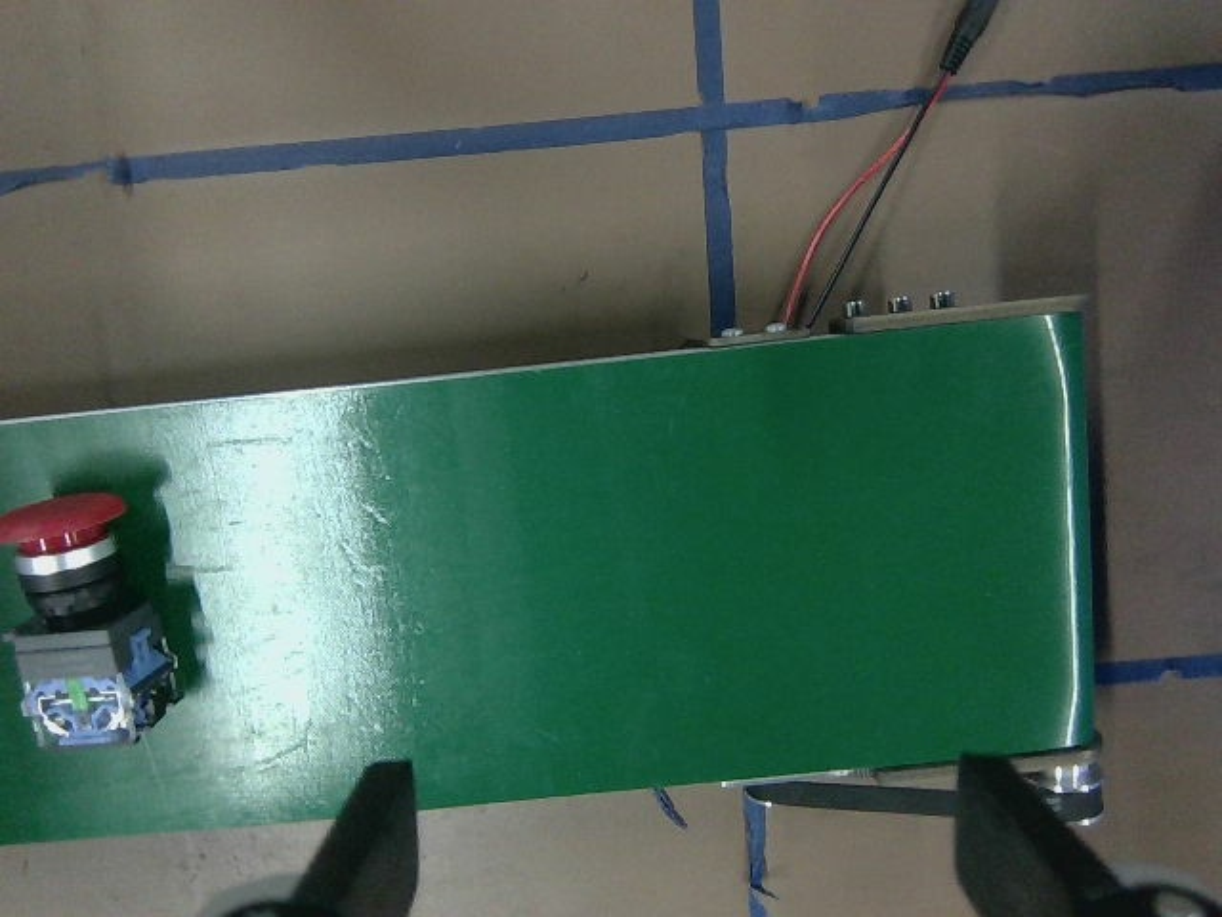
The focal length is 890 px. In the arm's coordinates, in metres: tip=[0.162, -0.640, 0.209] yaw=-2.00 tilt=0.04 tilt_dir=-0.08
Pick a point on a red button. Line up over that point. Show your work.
Red button: at (52, 526)
Where the gripper would land: (657, 597)
Gap right in the image ≈ -0.190 m
Gap up in the image ≈ 0.032 m
Image right, in the arm's axes = (cos(yaw), sin(yaw)) = (cos(-2.00), sin(-2.00)) = (-0.416, -0.909)
Image up, in the arm's axes = (-sin(yaw), cos(yaw)) = (0.909, -0.416)
Move = gap right × image right + gap up × image up = -0.190 × (-0.416, -0.909) + 0.032 × (0.909, -0.416) = (0.108, 0.159) m
New position = tip + move = (0.162, -0.640) + (0.108, 0.159) = (0.270, -0.481) m
Length of the move = √(0.108² + 0.159²) = 0.192 m
Lined up already (within 0.02 m)? 0.192 ≥ 0.02, so no
